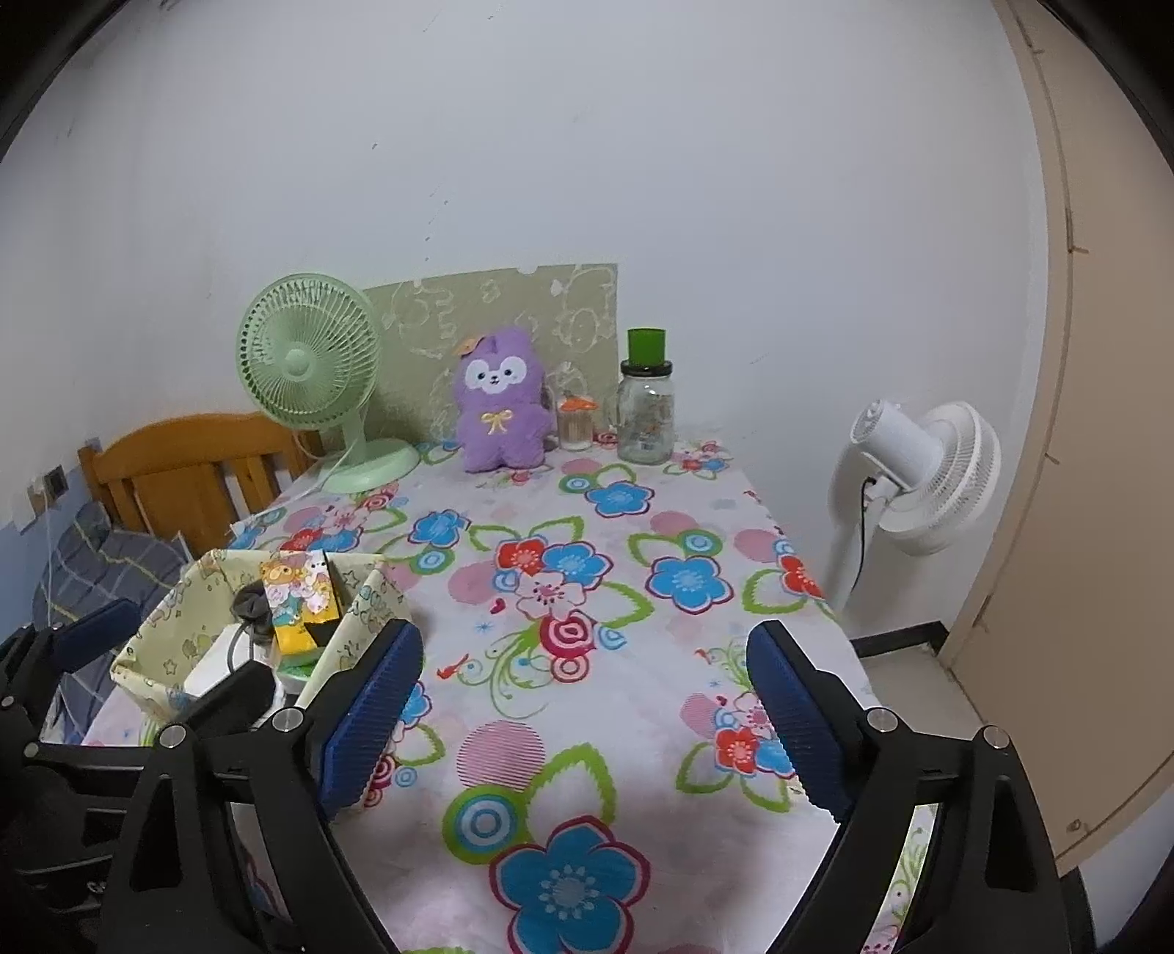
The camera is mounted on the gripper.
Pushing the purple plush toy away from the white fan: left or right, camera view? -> left
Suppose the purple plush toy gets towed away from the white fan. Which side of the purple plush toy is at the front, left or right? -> left
